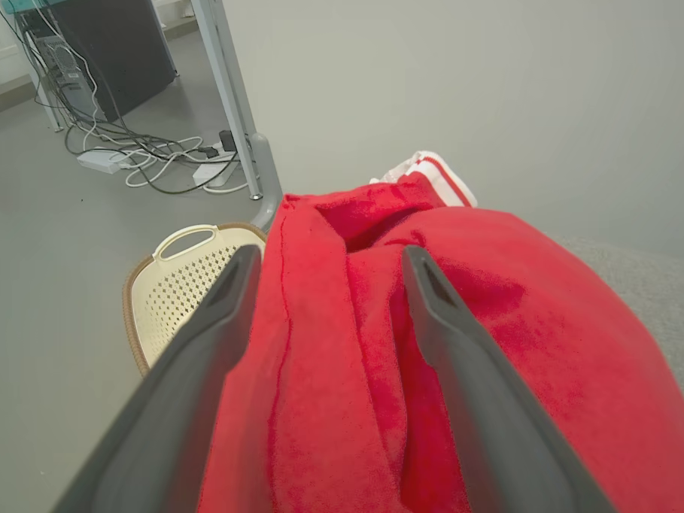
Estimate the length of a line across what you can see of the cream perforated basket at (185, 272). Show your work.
Physical size ≈ 24.5 cm
Edges: (127, 335), (231, 223)
Size in the image = √((231 − 127)² + (335 − 223)²) = 153 px
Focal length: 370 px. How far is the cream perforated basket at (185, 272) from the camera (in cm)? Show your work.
Distance from the camera = focal length × physical size ÷ size in the image = 370 × 24.5 ÷ 153 = 59.2 cm
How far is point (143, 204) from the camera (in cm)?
107.8
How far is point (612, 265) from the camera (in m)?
0.242
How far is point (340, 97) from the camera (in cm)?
59.6
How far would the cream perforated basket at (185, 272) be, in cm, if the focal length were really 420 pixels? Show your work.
Distance from the camera = focal length × physical size ÷ size in the image = 420 × 24.5 ÷ 153 = 67.3 cm
